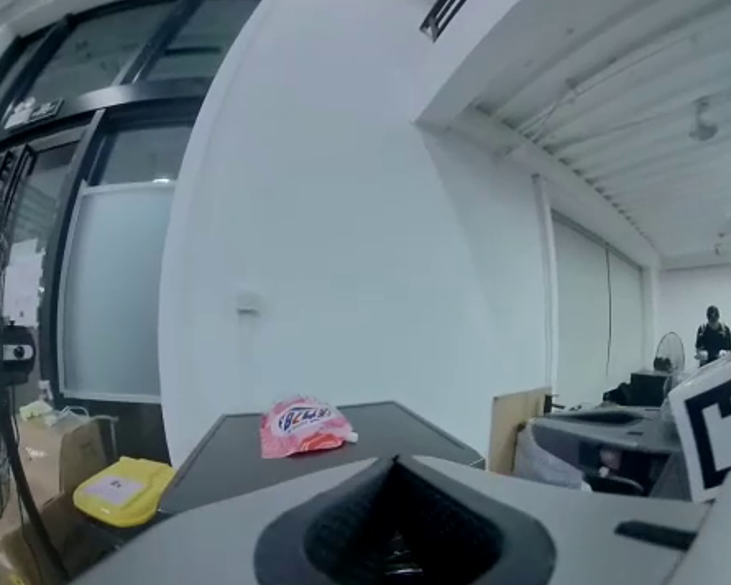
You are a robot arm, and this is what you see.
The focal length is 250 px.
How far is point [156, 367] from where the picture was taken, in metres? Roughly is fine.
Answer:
1.0
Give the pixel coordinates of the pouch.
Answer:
[304, 423]
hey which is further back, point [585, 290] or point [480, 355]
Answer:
point [585, 290]
